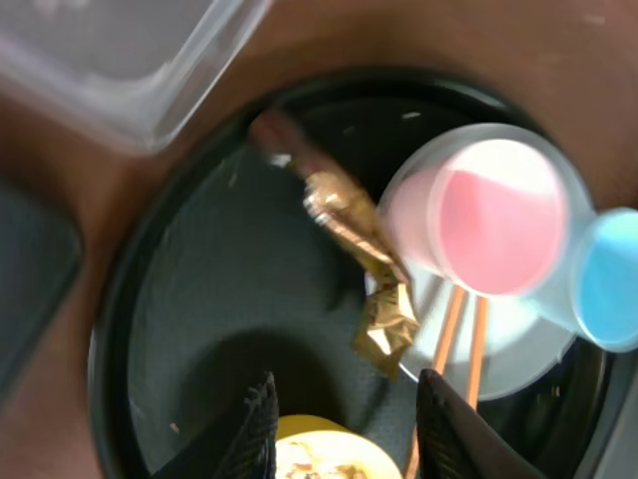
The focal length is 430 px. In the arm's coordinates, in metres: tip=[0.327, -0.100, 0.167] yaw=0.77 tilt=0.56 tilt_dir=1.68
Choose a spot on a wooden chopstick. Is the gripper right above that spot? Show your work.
Wooden chopstick: at (439, 353)
Going straight down, the gripper lands at: (245, 289)
Offset right in the picture ≈ 0.122 m
Offset up in the picture ≈ -0.044 m
Picture right, in the arm's axes = (cos(yaw), sin(yaw)) = (cos(0.77), sin(0.77)) = (0.718, 0.696)
Picture up, in the arm's axes = (-sin(yaw), cos(yaw)) = (-0.696, 0.718)
Move = offset right * picture right + offset up * picture up = 0.122 * (0.718, 0.696) + (-0.044) * (-0.696, 0.718) = (0.118, 0.053) m
New position = tip + move = (0.327, -0.100) + (0.118, 0.053) = (0.445, -0.047) m
Length of the move = sqrt(0.118^2 + 0.053^2) = 0.129 m
Lined up (within 0.02 m)? 0.129 >= 0.02, so no
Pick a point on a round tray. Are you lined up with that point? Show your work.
Round tray: at (235, 292)
Going straight down, the gripper lands at: (245, 289)
Offset right in the picture ≈ -0.006 m
Offset up in the picture ≈ -0.002 m
Picture right, in the arm's axes = (cos(yaw), sin(yaw)) = (cos(0.77), sin(0.77)) = (0.718, 0.696)
Picture up, in the arm's axes = (-sin(yaw), cos(yaw)) = (-0.696, 0.718)
Move = offset right * picture right + offset up * picture up = -0.006 * (0.718, 0.696) + (-0.002) * (-0.696, 0.718) = (-0.003, -0.006) m
New position = tip + move = (0.327, -0.100) + (-0.003, -0.006) = (0.324, -0.106) m
Length of the move = sqrt((-0.003)^2 + (-0.006)^2) = 0.007 m
Lined up (within 0.02 m)? 0.007 < 0.02, so yes
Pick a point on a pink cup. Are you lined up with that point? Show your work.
Pink cup: at (477, 210)
Going straight down, the gripper lands at: (245, 289)
Offset right in the picture ≈ 0.119 m
Offset up in the picture ≈ 0.047 m
Picture right, in the arm's axes = (cos(yaw), sin(yaw)) = (cos(0.77), sin(0.77)) = (0.718, 0.696)
Picture up, in the arm's axes = (-sin(yaw), cos(yaw)) = (-0.696, 0.718)
Move = offset right * picture right + offset up * picture up = 0.119 * (0.718, 0.696) + 0.047 * (-0.696, 0.718) = (0.053, 0.117) m
New position = tip + move = (0.327, -0.100) + (0.053, 0.117) = (0.380, 0.017) m
Length of the move = sqrt(0.053^2 + 0.117^2) = 0.128 m
Lined up (within 0.02 m)? 0.128 >= 0.02, so no
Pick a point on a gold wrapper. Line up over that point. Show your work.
Gold wrapper: at (339, 204)
Going straight down, the gripper lands at: (245, 289)
Offset right in the picture ≈ 0.044 m
Offset up in the picture ≈ 0.049 m
Picture right, in the arm's axes = (cos(yaw), sin(yaw)) = (cos(0.77), sin(0.77)) = (0.718, 0.696)
Picture up, in the arm's axes = (-sin(yaw), cos(yaw)) = (-0.696, 0.718)
Move = offset right * picture right + offset up * picture up = 0.044 * (0.718, 0.696) + 0.049 * (-0.696, 0.718) = (-0.003, 0.066) m
New position = tip + move = (0.327, -0.100) + (-0.003, 0.066) = (0.324, -0.034) m
Length of the move = sqrt((-0.003)^2 + 0.066^2) = 0.066 m
Already lined up (within 0.02 m)? 0.066 >= 0.02, so no
